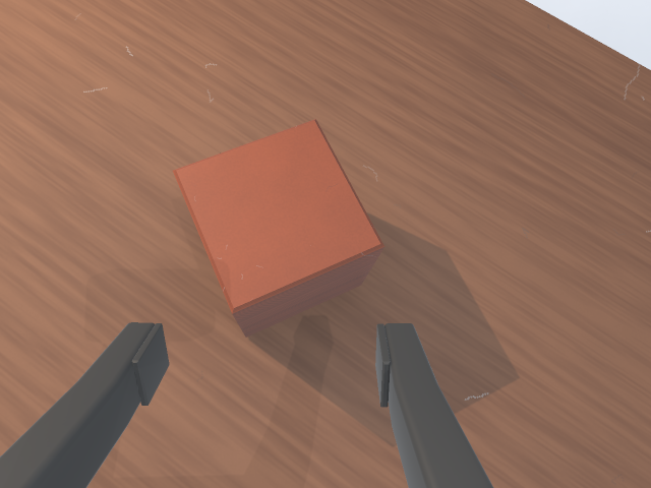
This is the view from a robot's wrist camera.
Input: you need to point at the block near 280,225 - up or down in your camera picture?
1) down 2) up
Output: 2) up
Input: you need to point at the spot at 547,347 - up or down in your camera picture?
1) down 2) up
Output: 1) down
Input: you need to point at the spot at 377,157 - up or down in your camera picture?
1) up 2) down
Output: 1) up
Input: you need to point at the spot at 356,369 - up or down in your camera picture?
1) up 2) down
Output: 2) down
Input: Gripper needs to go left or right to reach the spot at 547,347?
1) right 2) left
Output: 1) right
